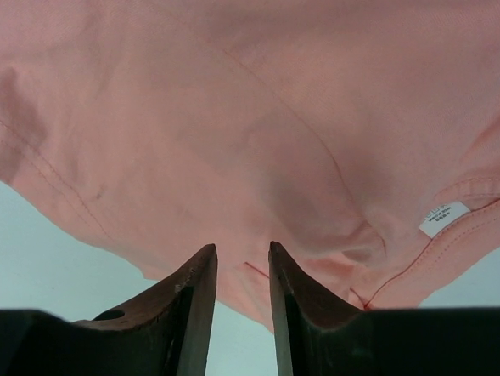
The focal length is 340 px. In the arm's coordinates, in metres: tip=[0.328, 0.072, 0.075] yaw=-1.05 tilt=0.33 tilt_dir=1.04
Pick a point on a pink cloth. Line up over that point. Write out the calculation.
Pink cloth: pixel (166, 128)
Where the gripper would land: (256, 203)
Offset right in the picture ≈ -0.044 m
Offset up in the picture ≈ 0.040 m
Picture right, in the arm's axes = (cos(yaw), sin(yaw)) = (cos(-1.05), sin(-1.05)) = (0.498, -0.867)
Picture up, in the arm's axes = (-sin(yaw), cos(yaw)) = (0.867, 0.498)
Move = offset right * picture right + offset up * picture up = -0.044 * (0.498, -0.867) + 0.040 * (0.867, 0.498) = (0.013, 0.058) m
Target = tip + move = (0.328, 0.072) + (0.013, 0.058) = (0.341, 0.130) m
Distance to move = sqrt(0.013^2 + 0.058^2) = 0.059 m
Lined up before moving (within 0.02 m)? 0.059 >= 0.02, so no
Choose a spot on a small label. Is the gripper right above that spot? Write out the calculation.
Small label: pixel (444, 214)
Where the gripper would land: (256, 203)
Offset right in the picture ≈ 0.096 m
Offset up in the picture ≈ -0.001 m
Picture right, in the arm's axes = (cos(yaw), sin(yaw)) = (cos(-1.05), sin(-1.05)) = (0.498, -0.867)
Picture up, in the arm's axes = (-sin(yaw), cos(yaw)) = (0.867, 0.498)
Move = offset right * picture right + offset up * picture up = 0.096 * (0.498, -0.867) + (-0.001) * (0.867, 0.498) = (0.047, -0.084) m
Target = tip + move = (0.328, 0.072) + (0.047, -0.084) = (0.375, -0.012) m
Distance to move = sqrt(0.047^2 + (-0.084)^2) = 0.096 m
Lined up (within 0.02 m)? 0.096 >= 0.02, so no
